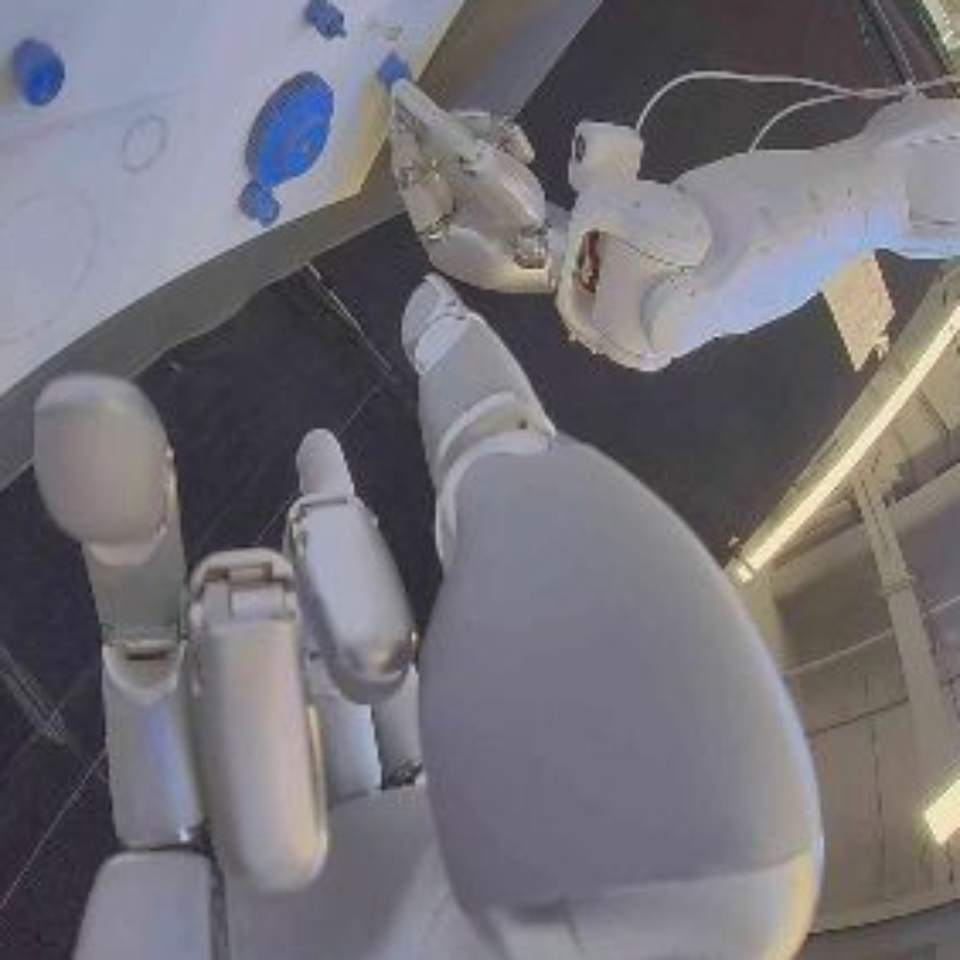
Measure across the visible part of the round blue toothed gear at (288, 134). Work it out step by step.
Real size ≈ 6.0 cm
Endpoints: (263, 185), (318, 75)
Size in the image = √((318 − 263)² + (185 − 75)²) = 123 px
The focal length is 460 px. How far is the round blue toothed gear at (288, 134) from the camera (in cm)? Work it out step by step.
Distance = focal length × real size / size in the image = 460 × 6.0 / 123 = 22.4 cm
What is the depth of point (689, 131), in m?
0.697
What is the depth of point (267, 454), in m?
0.763
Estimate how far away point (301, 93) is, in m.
0.202
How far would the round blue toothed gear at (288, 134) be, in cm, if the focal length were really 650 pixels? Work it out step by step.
Distance = focal length × real size / size in the image = 650 × 6.0 / 123 = 31.7 cm
